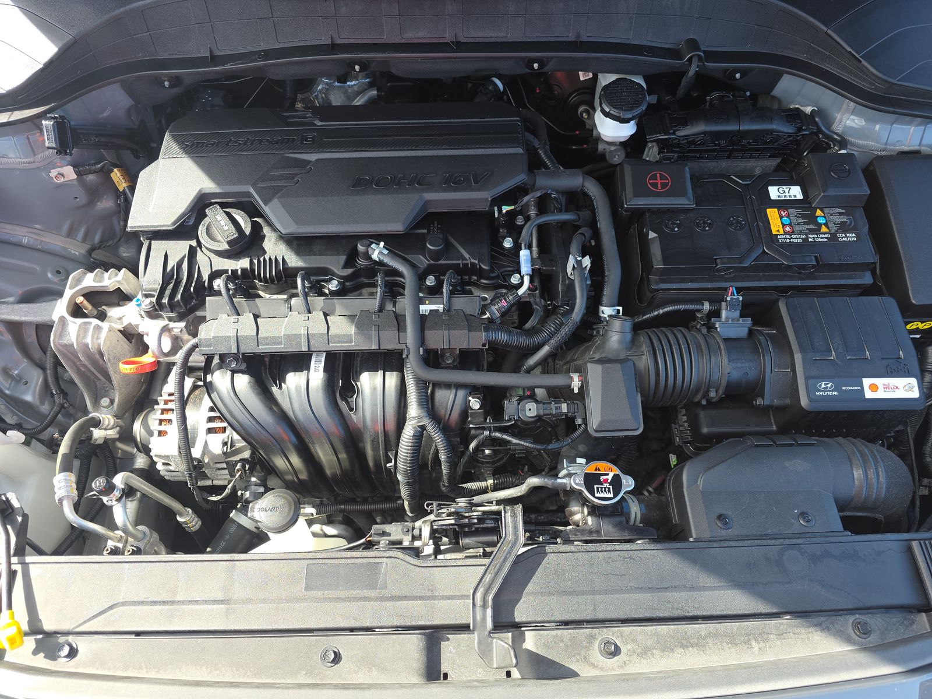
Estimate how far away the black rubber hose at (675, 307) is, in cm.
76.4
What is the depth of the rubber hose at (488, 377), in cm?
68.0
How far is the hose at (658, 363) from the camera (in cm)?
70.8
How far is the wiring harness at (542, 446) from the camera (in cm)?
77.4
